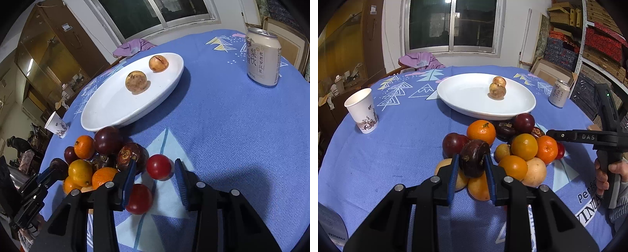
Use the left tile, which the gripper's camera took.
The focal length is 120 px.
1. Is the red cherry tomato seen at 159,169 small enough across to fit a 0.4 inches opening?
No
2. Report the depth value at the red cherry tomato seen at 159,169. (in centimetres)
11.2 centimetres
